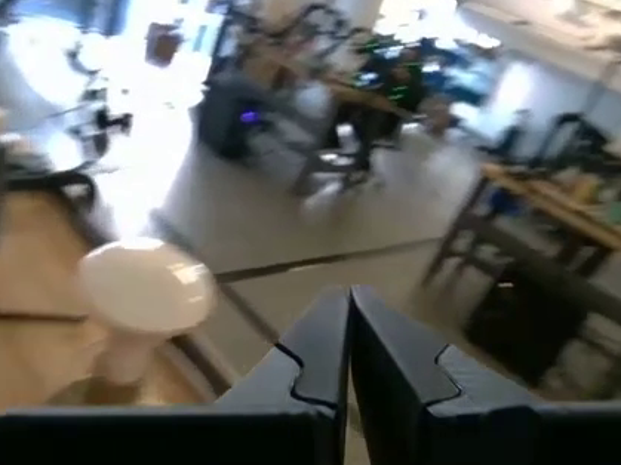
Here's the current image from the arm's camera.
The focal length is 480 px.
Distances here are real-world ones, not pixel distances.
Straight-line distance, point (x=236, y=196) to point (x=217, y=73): 4.3 ft.
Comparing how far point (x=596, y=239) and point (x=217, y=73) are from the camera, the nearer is point (x=596, y=239).
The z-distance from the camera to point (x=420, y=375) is 0.2 ft.
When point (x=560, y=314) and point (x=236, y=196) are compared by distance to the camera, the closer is point (x=560, y=314).
